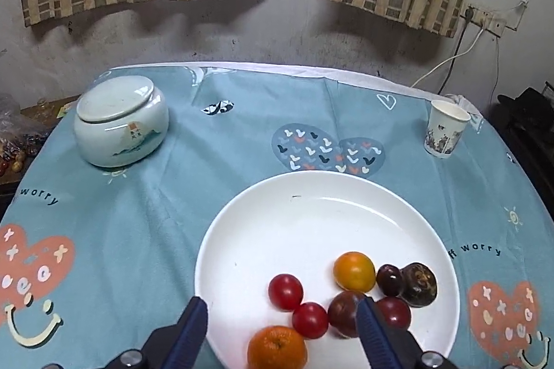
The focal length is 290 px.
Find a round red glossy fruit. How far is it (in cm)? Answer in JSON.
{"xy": [284, 289], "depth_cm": 24.1}
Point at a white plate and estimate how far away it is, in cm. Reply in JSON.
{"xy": [292, 222], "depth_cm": 31.5}
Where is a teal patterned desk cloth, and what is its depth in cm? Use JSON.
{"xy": [101, 246], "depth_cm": 26.8}
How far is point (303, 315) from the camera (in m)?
0.23
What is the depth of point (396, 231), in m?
0.32
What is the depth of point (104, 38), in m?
0.76
